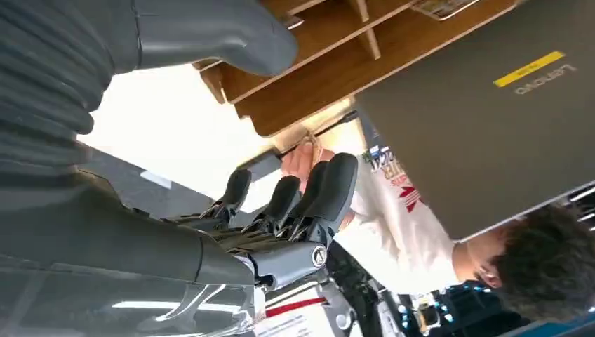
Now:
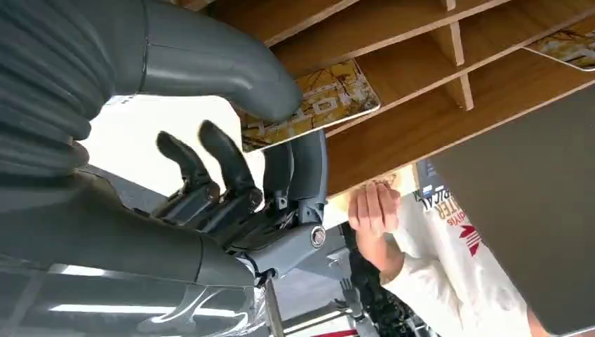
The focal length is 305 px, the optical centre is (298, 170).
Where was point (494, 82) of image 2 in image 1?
[396, 37]
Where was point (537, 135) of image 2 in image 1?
[453, 91]
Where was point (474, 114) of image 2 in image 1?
[382, 61]
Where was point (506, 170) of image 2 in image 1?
[429, 120]
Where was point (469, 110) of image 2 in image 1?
[377, 59]
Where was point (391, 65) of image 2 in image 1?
[314, 23]
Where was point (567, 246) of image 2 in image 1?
[469, 175]
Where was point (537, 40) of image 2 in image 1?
[419, 1]
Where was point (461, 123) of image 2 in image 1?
[372, 70]
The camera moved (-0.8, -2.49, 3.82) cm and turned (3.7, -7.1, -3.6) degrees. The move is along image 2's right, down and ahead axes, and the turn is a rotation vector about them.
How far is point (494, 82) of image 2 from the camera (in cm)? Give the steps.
Match in image 1: (396, 37)
Lens distortion: small
With the camera's turn undone = (396, 37) rotated by (-3.7, 7.1, 3.6) degrees = (444, 62)
Parallax in x = 444 - 494 = -50 px
Pixels from centre = 444 - 298 = 146 px
Depth = (focal length * move right - pixels from centre * move ahead) / parallax = (305 * (-0.8) - 146 * 3.82) / (-50) = (-244 - 557.72) / (-50) = -801.72 / (-50) = 16.0 cm
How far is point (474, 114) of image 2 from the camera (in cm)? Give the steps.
Match in image 1: (382, 61)
Lens distortion: small
With the camera's turn undone = (382, 61) rotated by (-3.7, 7.1, 3.6) degrees = (428, 85)
Parallax in x = 428 - 474 = -46 px
Pixels from centre = 428 - 298 = 130 px
Depth = (focal length * move right - pixels from centre * move ahead) / parallax = (305 * (-0.8) - 130 * 3.82) / (-46) = (-244 - 496.6) / (-46) = -740.6 / (-46) = 16.1 cm
